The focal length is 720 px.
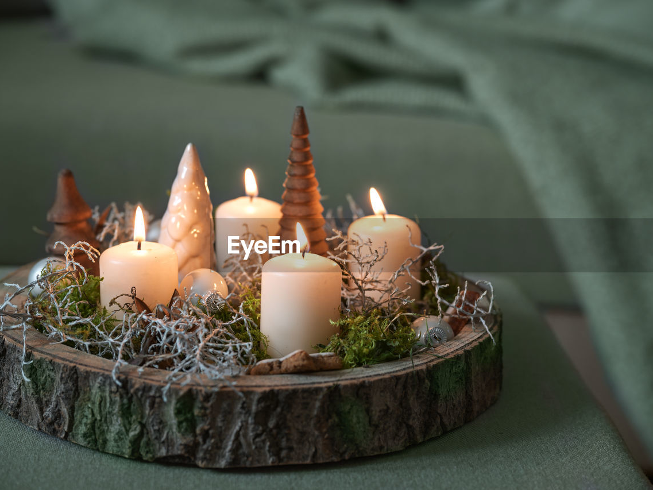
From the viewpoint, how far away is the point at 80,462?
626 mm

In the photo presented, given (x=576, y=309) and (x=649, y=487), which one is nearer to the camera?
(x=649, y=487)

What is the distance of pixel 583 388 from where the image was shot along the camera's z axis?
82 centimetres

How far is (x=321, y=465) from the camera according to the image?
628 millimetres

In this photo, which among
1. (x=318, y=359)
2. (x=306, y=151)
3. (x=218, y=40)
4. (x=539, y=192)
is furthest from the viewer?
(x=218, y=40)

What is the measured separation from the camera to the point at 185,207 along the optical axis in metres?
0.77

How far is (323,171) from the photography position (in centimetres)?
150

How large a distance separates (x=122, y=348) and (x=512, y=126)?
3.36 ft

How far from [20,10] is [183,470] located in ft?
6.61

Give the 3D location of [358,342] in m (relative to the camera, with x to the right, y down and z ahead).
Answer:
(0.03, 0.09, 0.66)

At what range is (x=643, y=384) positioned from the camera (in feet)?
3.72

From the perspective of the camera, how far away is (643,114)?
4.65 ft

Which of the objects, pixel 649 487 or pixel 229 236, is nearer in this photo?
pixel 649 487

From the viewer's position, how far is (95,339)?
68 centimetres

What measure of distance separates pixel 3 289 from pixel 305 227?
0.34 meters

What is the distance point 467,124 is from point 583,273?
44cm

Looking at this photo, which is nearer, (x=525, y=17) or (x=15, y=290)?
(x=15, y=290)

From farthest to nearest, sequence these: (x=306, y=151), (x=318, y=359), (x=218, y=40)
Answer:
(x=218, y=40), (x=306, y=151), (x=318, y=359)

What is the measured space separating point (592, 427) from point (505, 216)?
0.84m

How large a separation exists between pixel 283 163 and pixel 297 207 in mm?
731

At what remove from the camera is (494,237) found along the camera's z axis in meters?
1.55

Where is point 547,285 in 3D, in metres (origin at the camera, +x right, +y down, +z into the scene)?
(0.48, 0.09, 1.57)

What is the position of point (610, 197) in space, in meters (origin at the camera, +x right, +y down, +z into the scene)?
(0.52, -0.09, 1.32)
